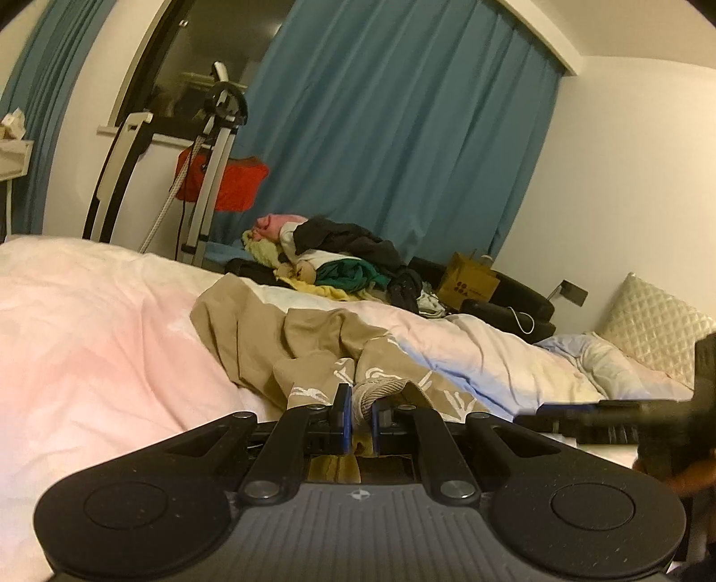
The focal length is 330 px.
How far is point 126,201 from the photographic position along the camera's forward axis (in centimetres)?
128.8

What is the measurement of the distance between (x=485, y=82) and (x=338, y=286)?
1542mm

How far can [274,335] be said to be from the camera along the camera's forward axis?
384mm

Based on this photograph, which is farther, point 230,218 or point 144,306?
point 230,218

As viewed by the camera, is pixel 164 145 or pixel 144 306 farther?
pixel 164 145

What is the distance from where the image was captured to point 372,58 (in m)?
1.32

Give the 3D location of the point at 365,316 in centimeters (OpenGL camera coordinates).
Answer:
(0.7, -1.4, -64.7)

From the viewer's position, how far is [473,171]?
1.77 meters

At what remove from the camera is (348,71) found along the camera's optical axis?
4.285 ft

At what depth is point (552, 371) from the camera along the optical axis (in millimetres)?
742

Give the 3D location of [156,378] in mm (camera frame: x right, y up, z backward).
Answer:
(-196, -67, -269)

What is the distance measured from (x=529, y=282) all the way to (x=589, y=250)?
0.44 metres

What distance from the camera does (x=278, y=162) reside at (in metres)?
1.42

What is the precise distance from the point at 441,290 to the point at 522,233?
73.3 centimetres

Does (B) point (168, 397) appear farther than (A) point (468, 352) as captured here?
No

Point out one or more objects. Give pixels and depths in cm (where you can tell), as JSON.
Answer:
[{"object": "tan garment", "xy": [291, 340], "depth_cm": 38.0}, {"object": "cardboard box", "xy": [472, 280], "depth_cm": 172.2}, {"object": "red cloth", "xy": [224, 179], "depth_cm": 105.0}, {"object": "quilted pillow", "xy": [654, 327]}]

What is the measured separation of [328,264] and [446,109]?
44.98 inches

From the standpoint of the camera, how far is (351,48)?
4.051 feet
